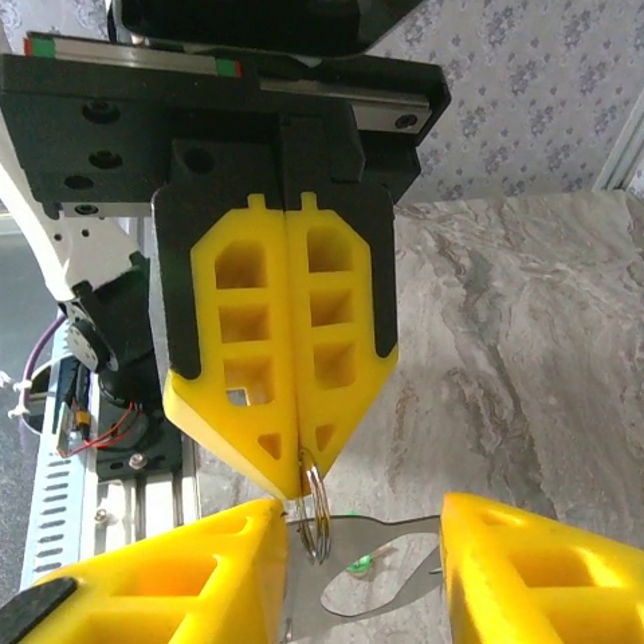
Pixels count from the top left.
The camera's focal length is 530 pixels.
Say left or right: where is the silver rail @ column 169, row 59 relative to the gripper in the picture? -> left
The location of the black carriage @ column 101, row 148: how do I move the silver rail @ column 169, row 59 there, using the camera's left/right, up/down and forward/back? No need to be exact. -> left: 16 mm; down: 17 mm; forward: 3 mm
